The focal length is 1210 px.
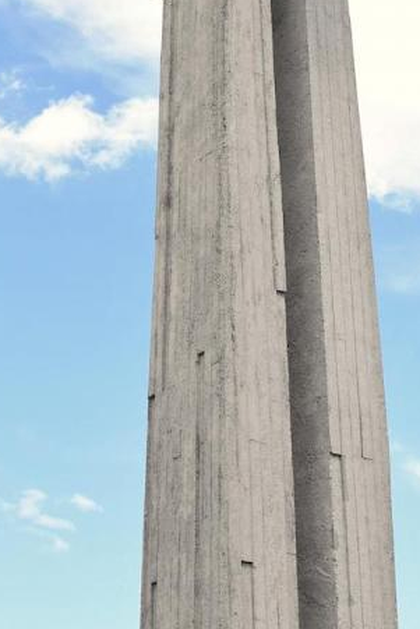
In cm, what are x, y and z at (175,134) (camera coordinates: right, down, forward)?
(-28, -142, 954)

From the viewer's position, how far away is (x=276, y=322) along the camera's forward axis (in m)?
8.55

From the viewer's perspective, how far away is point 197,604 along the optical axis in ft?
25.7

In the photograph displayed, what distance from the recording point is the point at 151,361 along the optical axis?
29.8 ft

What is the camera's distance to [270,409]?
8272mm

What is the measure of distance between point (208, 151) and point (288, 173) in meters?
0.78

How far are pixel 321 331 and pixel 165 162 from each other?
6.44ft

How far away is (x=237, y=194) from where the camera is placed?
864cm

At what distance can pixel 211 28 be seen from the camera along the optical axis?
9.35m

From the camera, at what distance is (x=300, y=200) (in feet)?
30.4

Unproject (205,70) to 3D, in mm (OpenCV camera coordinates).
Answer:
(-34, -1869, 9288)

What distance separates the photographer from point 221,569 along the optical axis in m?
7.70

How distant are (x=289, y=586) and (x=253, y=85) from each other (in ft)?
12.1

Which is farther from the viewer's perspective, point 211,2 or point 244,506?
point 211,2

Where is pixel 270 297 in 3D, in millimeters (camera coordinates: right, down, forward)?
(421, -118, 8566)

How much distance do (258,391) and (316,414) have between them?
0.59 meters

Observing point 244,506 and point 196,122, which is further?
point 196,122

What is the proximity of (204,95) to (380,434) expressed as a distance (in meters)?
2.86

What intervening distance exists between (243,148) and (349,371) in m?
1.80

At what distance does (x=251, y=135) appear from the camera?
29.3ft
